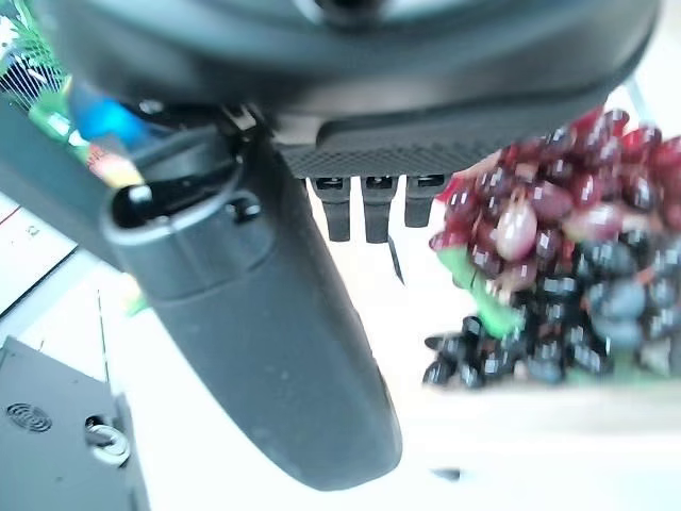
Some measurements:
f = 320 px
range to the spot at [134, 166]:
5 cm
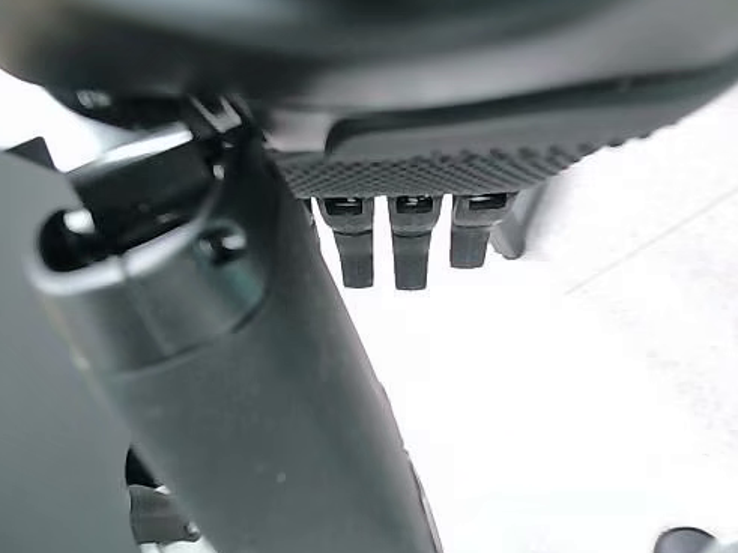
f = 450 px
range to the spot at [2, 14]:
4 cm
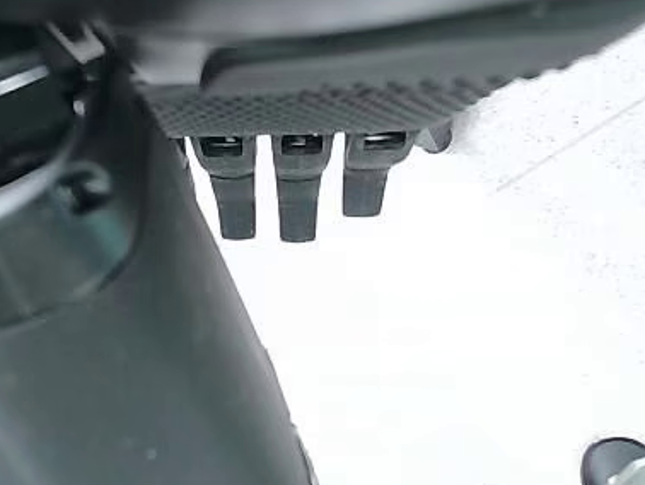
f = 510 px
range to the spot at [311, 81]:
6 cm
